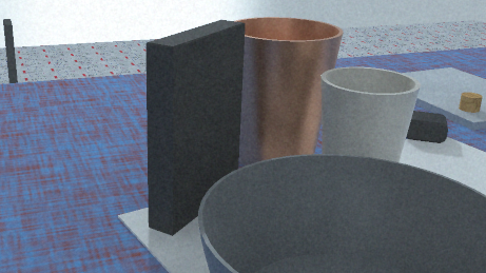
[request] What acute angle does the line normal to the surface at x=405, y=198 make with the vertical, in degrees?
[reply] Around 75 degrees.
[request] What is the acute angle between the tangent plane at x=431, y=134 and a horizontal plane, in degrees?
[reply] Around 90 degrees.
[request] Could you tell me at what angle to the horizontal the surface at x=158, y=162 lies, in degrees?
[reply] Around 90 degrees.
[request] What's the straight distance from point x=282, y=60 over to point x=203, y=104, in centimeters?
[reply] Around 8.1 centimeters.
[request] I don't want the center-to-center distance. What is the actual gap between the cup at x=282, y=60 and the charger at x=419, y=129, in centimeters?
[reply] Around 10.1 centimeters.
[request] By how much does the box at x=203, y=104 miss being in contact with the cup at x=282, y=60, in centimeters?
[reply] Around 1.8 centimeters.
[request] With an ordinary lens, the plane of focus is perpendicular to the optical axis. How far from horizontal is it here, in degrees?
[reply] Around 68 degrees.
